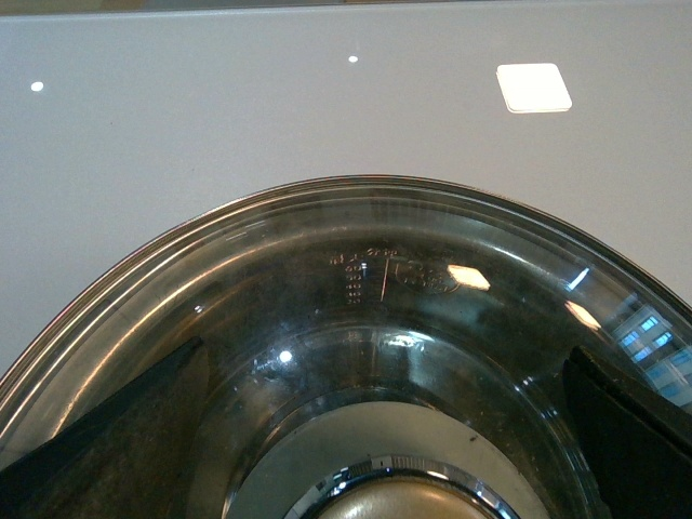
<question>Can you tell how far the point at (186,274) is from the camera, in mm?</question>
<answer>Approx. 152mm.</answer>
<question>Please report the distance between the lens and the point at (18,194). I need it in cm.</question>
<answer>Approx. 34.3cm.</answer>
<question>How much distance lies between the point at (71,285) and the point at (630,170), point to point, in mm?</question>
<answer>Approx. 434mm.</answer>
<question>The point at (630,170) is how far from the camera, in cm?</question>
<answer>Approx. 34.5cm.</answer>
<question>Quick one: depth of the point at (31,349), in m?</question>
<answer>Approx. 0.129m.</answer>
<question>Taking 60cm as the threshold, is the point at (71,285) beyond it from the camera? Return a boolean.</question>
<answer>False</answer>
